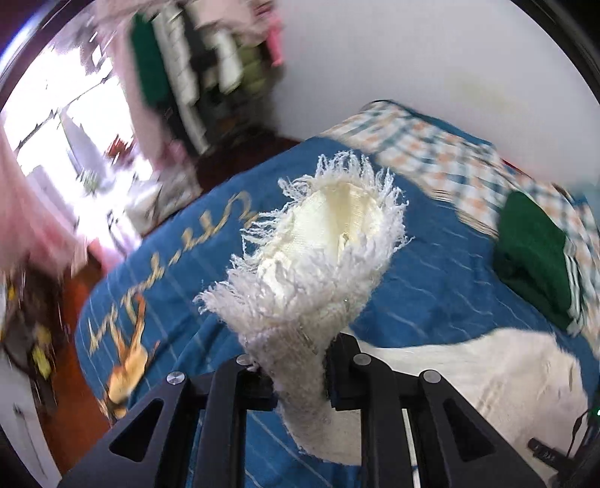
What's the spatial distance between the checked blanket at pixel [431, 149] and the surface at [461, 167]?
Best guess: 11.4 cm.
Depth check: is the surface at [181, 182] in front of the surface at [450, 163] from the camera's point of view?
Nope
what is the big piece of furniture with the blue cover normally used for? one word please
sleeping
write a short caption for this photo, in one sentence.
a gripper holds up a fluffy white piece of fabric above a bed in a bedroom.
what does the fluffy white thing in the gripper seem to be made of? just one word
fabric
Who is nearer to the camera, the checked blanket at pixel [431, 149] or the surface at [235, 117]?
Going with the checked blanket at pixel [431, 149].
